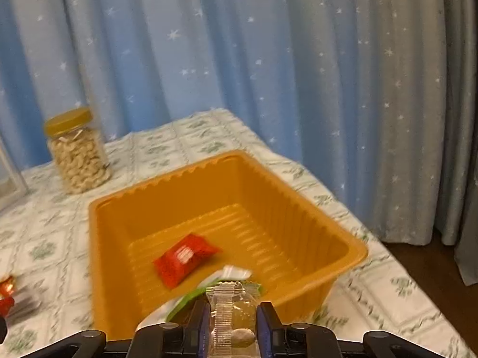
Starting at the middle of the photo, does the path to the orange tray located at column 348, row 250 head towards or away from the right border? Towards
Does the right half of the photo contain more or less of the orange tray located at column 348, row 250 than the left half? More
